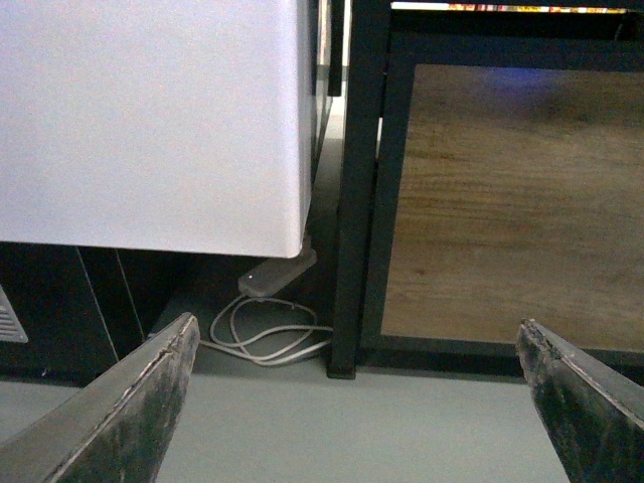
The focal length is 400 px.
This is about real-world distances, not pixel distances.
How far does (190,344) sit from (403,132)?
17.80 inches

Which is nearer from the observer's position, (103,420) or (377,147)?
(103,420)

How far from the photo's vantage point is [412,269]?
600 millimetres

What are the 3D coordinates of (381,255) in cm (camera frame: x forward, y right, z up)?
(58.6, 8.8, -1.3)

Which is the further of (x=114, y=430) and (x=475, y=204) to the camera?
(x=475, y=204)

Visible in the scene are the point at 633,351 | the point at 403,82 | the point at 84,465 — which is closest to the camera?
the point at 84,465

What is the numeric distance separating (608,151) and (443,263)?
24.6cm

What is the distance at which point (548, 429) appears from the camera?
0.09 m

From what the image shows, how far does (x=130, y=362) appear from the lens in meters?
0.08

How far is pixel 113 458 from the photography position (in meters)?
0.07

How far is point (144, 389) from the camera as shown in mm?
76

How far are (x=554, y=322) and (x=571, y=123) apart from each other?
0.32 meters

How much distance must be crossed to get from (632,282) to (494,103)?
1.161ft

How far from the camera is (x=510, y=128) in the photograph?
19.05 inches

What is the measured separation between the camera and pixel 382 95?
478 millimetres

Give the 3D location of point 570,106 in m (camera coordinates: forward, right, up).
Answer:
(0.466, 0.291, 0.164)

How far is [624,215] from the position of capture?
1.742 feet

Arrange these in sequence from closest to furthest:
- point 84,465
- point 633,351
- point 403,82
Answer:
point 84,465 → point 403,82 → point 633,351

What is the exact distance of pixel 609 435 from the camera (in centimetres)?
7.2

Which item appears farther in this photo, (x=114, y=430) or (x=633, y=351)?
(x=633, y=351)

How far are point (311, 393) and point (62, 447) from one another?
71.9cm

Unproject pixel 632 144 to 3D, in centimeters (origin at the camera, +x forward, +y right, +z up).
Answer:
(48.3, 37.8, 12.4)
